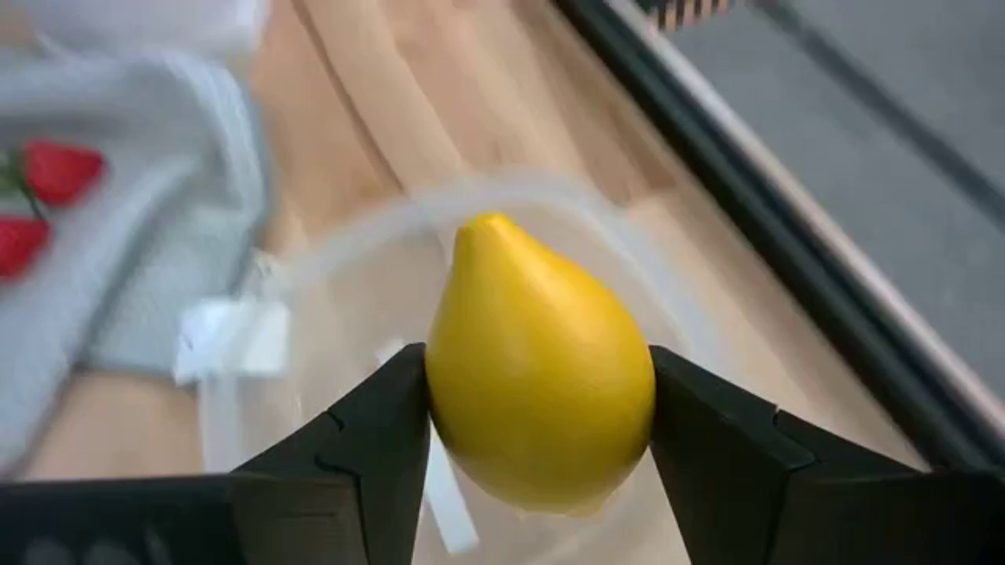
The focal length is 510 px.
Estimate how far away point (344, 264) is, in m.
0.244
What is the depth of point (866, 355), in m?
0.202
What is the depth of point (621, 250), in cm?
24.0
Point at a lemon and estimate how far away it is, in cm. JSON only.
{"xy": [539, 361], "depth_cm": 8.3}
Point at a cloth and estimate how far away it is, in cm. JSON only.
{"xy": [148, 250], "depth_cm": 24.0}
